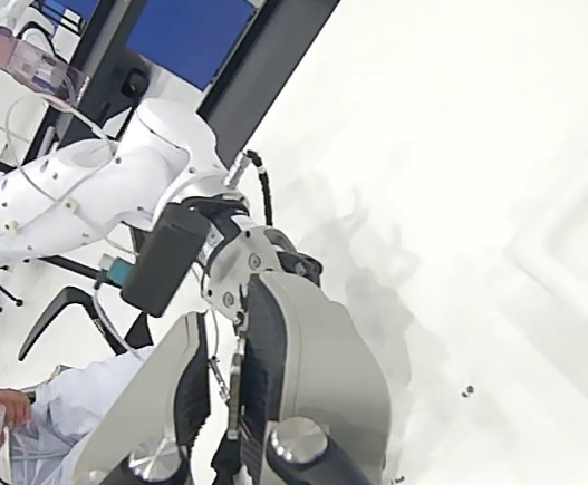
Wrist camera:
How far is point 285,367 from where the picture was taken? Roughly is fine. Tell me briefly.
Answer:
Close to 0.10 m.
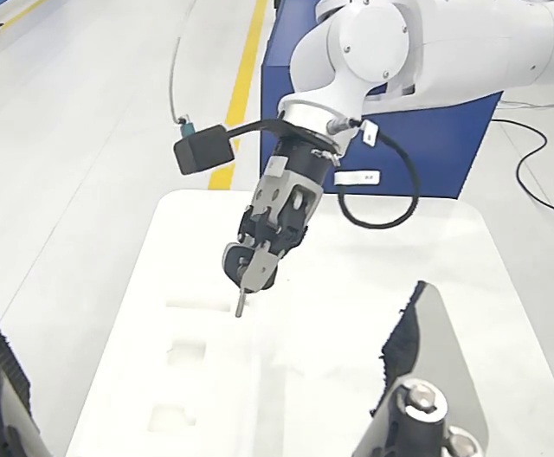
How far is point 412,261 from where the picture was taken? Roughly is fine. Tell me briefly.
Answer:
Close to 0.72 m.
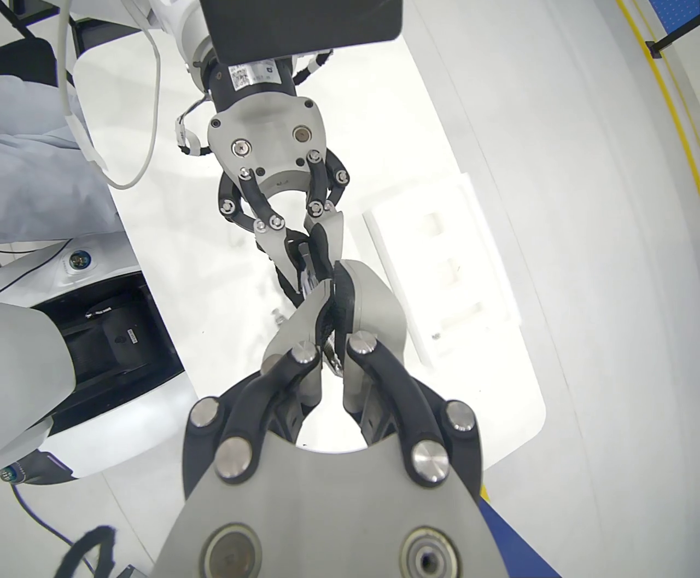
How far is point 64,305 from where the picture was taken? Roughly is fine. Tell me briefly.
Answer:
Close to 0.63 m.
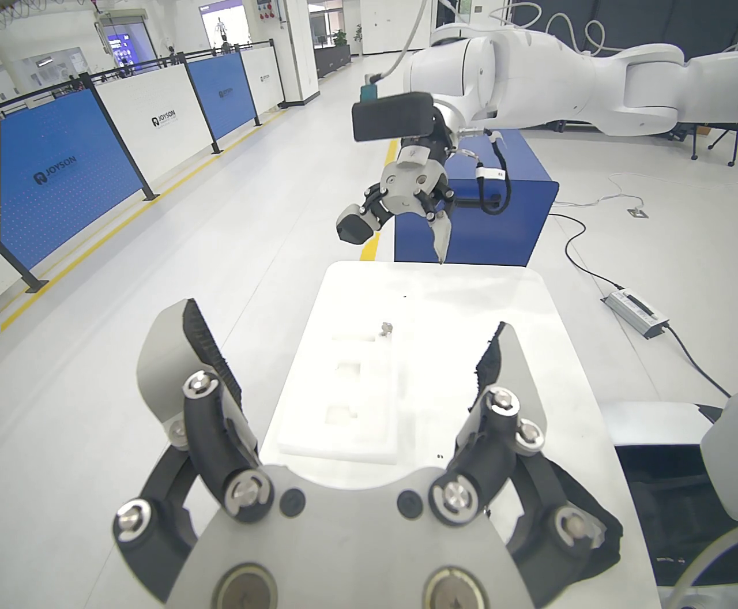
How far is point 422,169 from where the picture was taken? Roughly is fine. Tell me briefly.
Answer:
Close to 0.30 m.
